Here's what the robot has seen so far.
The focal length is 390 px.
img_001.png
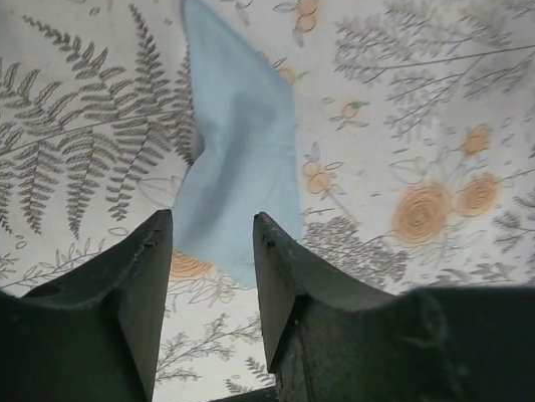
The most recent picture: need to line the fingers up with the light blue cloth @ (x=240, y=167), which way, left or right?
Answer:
Right.
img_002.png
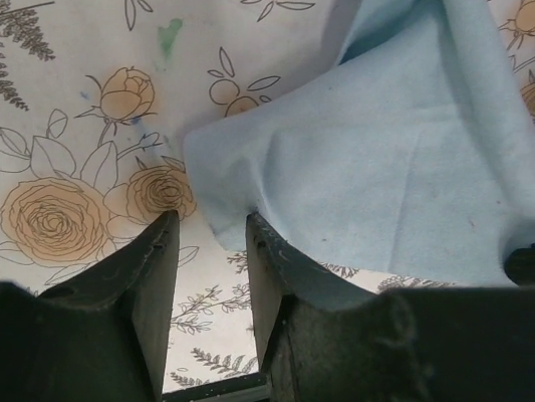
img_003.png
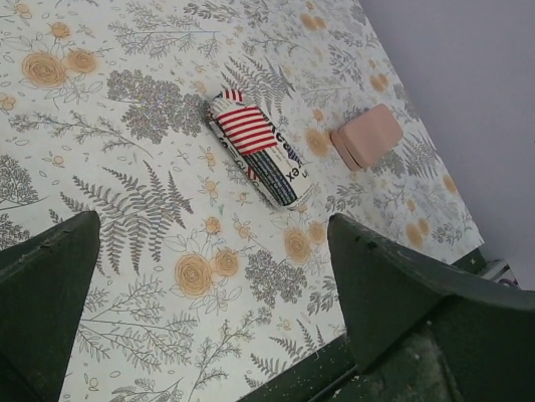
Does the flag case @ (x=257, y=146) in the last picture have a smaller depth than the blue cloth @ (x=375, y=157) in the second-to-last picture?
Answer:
No.
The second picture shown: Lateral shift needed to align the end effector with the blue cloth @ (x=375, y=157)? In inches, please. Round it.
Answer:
Right by 2 inches.
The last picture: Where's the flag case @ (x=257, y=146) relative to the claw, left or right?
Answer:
Right.
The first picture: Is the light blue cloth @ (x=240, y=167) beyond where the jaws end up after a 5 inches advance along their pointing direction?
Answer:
No.
